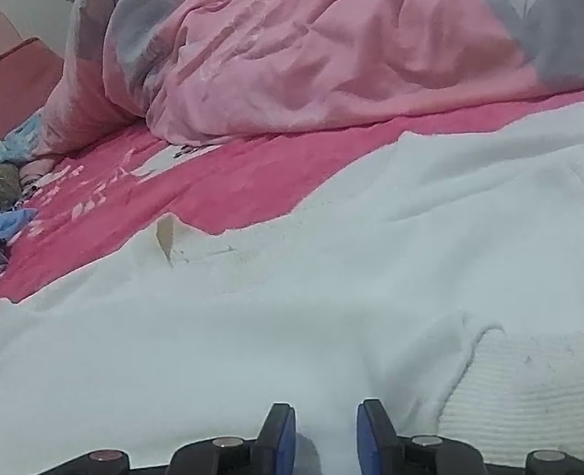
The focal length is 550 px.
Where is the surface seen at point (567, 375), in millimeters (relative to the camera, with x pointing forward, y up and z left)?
(102, -28, -57)

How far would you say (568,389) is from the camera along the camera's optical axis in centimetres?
10.1

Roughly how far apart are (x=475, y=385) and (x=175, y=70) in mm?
603

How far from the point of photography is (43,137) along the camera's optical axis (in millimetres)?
1086

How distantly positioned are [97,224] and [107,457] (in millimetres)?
461

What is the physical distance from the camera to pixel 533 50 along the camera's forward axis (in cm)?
29.7

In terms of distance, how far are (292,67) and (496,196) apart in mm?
273

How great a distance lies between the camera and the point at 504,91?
31.3 centimetres

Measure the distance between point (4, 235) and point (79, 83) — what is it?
0.391 meters

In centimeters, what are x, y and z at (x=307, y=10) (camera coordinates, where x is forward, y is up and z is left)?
(45.5, 19.7, -1.2)

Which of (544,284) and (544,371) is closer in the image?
(544,371)

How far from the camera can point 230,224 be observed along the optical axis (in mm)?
347

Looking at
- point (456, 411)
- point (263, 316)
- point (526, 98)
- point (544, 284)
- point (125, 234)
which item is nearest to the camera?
point (456, 411)

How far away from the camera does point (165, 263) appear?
0.323m

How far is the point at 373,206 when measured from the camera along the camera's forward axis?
0.815 ft

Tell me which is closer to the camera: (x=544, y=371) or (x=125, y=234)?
(x=544, y=371)

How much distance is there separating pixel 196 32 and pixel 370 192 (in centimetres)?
47.6

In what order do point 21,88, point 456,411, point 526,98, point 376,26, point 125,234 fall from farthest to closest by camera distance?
point 21,88, point 125,234, point 376,26, point 526,98, point 456,411

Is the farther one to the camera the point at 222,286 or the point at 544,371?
the point at 222,286

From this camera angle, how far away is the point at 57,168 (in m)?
1.066

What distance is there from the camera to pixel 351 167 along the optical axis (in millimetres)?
328

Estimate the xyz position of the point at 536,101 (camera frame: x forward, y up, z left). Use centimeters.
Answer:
(29.6, 8.2, -14.0)

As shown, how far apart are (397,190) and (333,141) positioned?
0.475 feet
